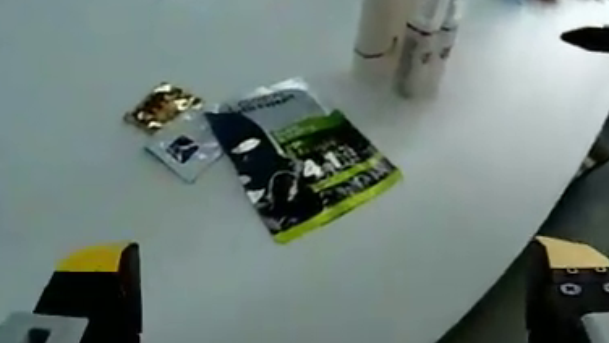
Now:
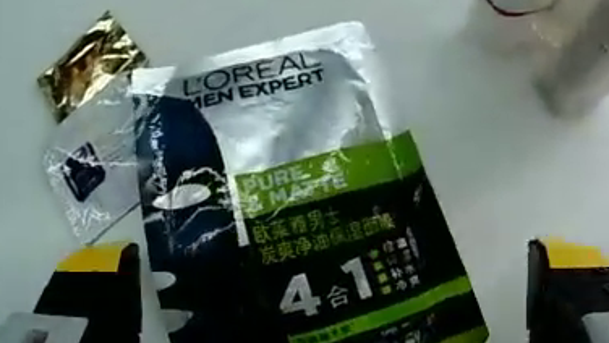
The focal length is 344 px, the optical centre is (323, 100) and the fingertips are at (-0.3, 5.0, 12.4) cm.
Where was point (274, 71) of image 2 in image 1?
[271, 98]
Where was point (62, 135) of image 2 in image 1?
[160, 137]
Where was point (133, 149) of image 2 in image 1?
[213, 135]
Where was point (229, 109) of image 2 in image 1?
[257, 113]
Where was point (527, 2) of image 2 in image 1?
[379, 49]
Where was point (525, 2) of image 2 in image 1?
[378, 49]
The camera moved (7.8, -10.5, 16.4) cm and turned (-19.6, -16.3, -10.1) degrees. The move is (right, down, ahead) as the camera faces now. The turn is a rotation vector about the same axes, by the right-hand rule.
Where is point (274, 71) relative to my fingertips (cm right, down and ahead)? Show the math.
In image 1: (271, 98)
Lens distortion: small
Corrected for the turn = (271, 98) rotated by (19.6, 16.3, 10.1) degrees = (382, -26)
Disparity in x = 382 - 274 = 108 px
Pixels from centre = 382 - 323 = 59 px
Depth = (focal length · move right - pixels from centre · move ahead) / disparity = (344 · 7.8 - 59 · 16.4) / 108 = (2683.2 - 967.6) / 108 = 1715.6 / 108 = 15.9 cm
Right of the camera = (x - centre x) · depth / focal length = (274 - 323) · 15.9 / 344 = -2.3 cm
Down from the camera = (y - centre y) · depth / focal length = (71 - 100) · 15.9 / 344 = -1.3 cm
Offset = (right, down, depth) - fingertips = (-2.3, -1.3, 15.9) - (-0.3, 5.0, 12.4) = (-2.0, -6.3, 3.5) cm
Would closing now pinch that exact spot? no
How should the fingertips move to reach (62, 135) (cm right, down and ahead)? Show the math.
In image 1: (160, 137)
Lens distortion: too large to triangulate
Depth ≈ 13.9 cm
Right of the camera ≈ -13.5 cm
Down from the camera ≈ 1.8 cm
Offset = (right, down, depth) - fingertips = (-13.5, 1.8, 13.9) - (-0.3, 5.0, 12.4) = (-13.2, -3.2, 1.5) cm
Would closing now pinch that exact spot? no
